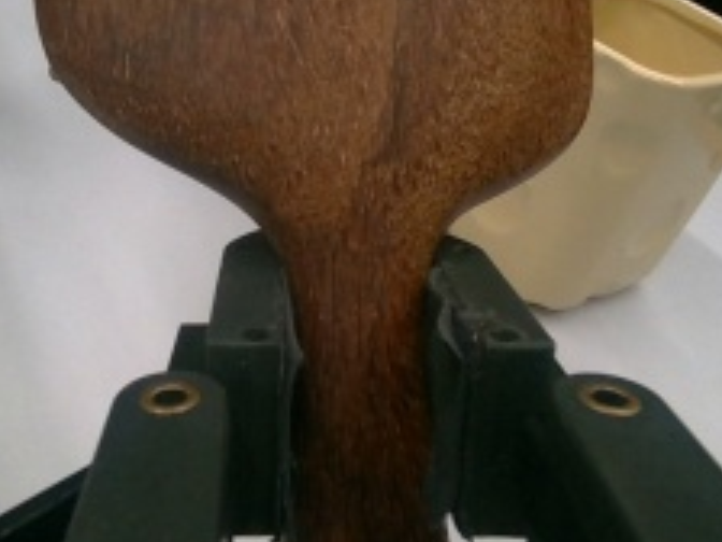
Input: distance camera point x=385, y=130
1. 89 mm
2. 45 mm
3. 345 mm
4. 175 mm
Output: 1.
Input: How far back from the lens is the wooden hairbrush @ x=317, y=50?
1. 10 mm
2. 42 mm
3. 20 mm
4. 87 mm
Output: 4.
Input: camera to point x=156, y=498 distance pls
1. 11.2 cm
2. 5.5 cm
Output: 2.
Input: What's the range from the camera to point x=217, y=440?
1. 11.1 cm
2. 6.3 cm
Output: 2.
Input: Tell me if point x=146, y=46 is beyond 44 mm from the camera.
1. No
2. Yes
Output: 2.
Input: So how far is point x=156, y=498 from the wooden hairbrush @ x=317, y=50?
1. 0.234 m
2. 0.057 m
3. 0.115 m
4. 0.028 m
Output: 2.
